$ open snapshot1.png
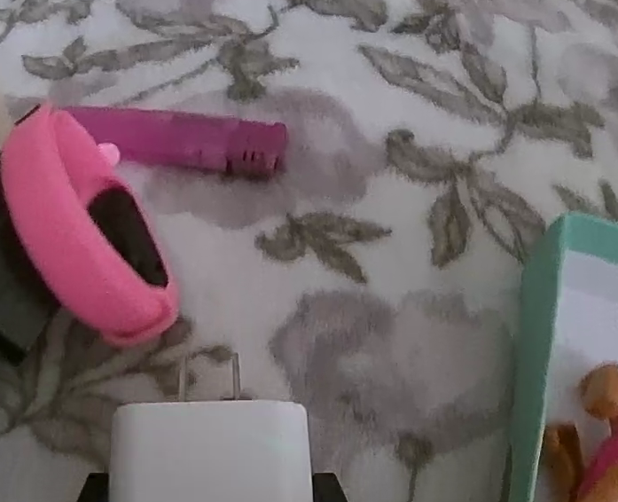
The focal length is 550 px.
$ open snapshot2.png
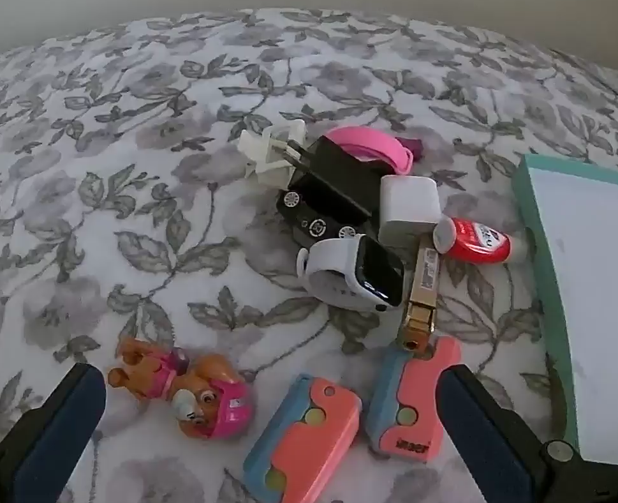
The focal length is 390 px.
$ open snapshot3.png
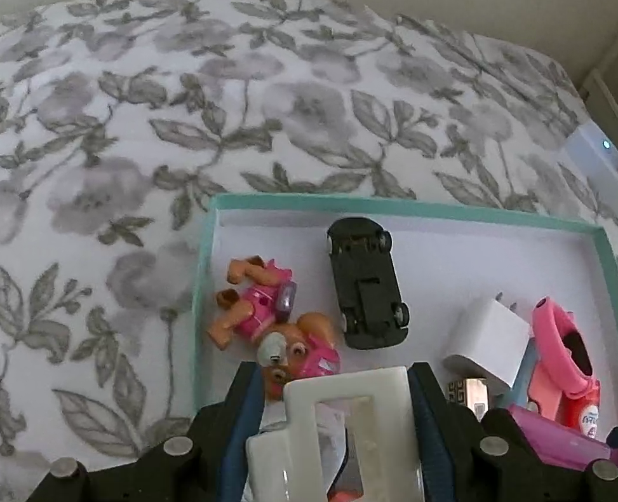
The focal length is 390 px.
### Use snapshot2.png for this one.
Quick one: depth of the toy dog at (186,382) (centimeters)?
18.2

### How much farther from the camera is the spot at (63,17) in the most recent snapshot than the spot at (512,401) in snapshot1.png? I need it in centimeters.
19.6

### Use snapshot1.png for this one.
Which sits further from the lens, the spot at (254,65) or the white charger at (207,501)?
spot at (254,65)

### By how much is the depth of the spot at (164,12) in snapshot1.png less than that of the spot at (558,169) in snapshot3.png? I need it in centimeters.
9.4

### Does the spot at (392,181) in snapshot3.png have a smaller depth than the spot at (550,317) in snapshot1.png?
No.

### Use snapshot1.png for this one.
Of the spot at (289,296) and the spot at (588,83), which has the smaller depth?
spot at (289,296)

